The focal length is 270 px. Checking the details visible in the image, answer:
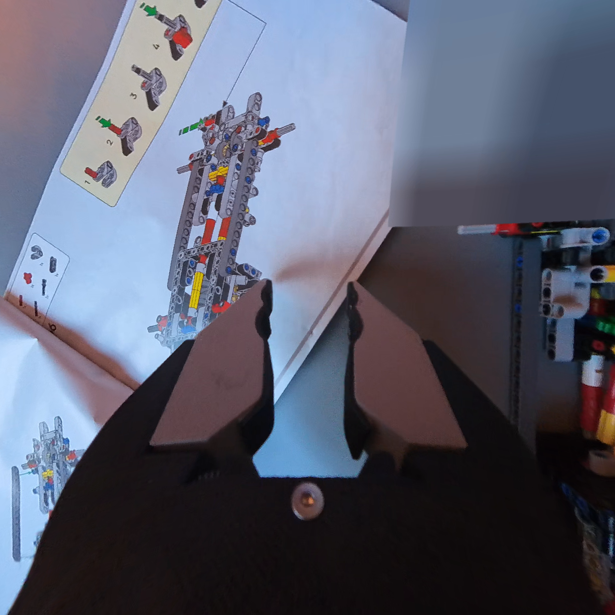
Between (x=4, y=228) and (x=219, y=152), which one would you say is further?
(x=4, y=228)

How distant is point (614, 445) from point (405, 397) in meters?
0.14

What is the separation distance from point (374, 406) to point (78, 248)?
20.5 centimetres

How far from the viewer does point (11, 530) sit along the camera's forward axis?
197 mm

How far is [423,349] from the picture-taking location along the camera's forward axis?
8.9 centimetres

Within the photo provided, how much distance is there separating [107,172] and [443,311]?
21.7 centimetres

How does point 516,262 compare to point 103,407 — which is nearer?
point 516,262

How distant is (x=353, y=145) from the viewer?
15.0 cm

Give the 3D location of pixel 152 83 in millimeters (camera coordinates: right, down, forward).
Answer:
(-90, -131, 163)

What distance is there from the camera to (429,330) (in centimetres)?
15.5

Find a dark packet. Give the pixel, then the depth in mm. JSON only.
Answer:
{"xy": [607, 548], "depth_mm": 104}

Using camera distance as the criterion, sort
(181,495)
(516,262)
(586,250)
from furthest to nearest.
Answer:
(516,262) → (586,250) → (181,495)

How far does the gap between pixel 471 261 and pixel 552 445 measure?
106 millimetres

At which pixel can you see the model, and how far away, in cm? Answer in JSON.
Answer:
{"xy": [578, 301], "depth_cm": 12.5}

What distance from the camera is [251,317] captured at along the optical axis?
0.10m

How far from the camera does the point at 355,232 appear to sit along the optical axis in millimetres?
154

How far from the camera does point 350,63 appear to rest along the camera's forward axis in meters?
0.15

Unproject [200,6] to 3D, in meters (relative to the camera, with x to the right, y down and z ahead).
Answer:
(-0.059, -0.168, 0.155)

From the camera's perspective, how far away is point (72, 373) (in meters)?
0.17
